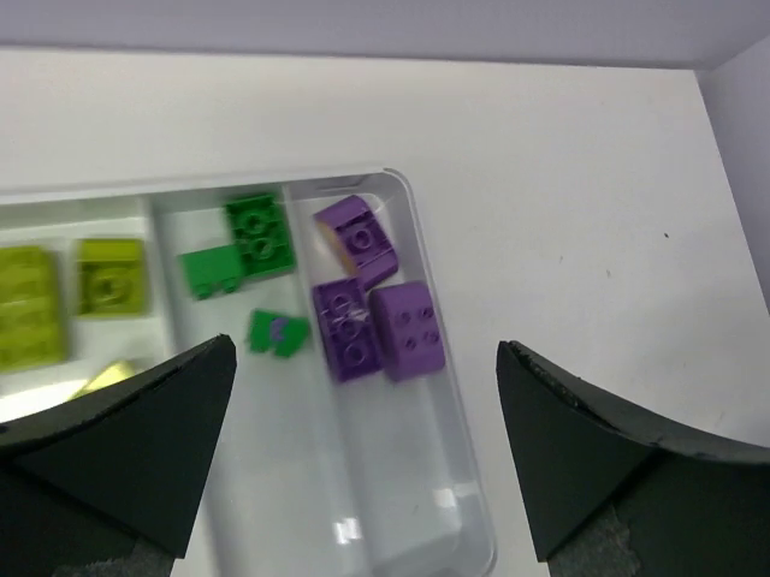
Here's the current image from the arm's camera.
Seen from the wrist camera, if the arm fetches the green brick at (x=255, y=216) and brings it back to the gripper's starting point, is the trip back a move to the left?

no

Which of left or right would make the claim 'the green brick at (x=255, y=216) isn't on the gripper's ___' a lie, judging by the camera view?

left

